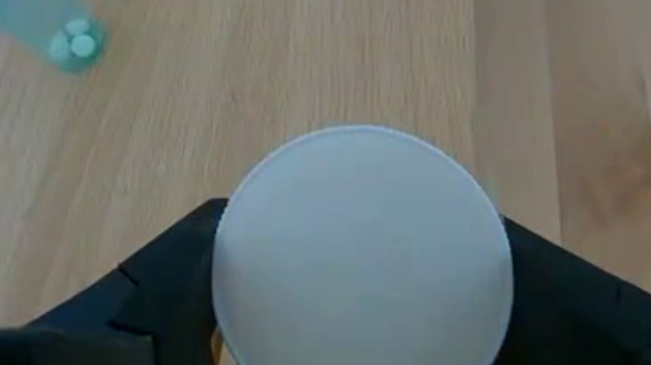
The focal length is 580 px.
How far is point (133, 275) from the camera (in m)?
0.074
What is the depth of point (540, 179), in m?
0.301
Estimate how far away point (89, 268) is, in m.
0.182
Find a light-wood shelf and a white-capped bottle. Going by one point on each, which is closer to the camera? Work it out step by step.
Light-wood shelf: pixel (318, 4), depth ≈ 20.0 cm
White-capped bottle: pixel (364, 279), depth ≈ 8.6 cm
Compare the depths: 8.6 < 20.0
Closer: white-capped bottle
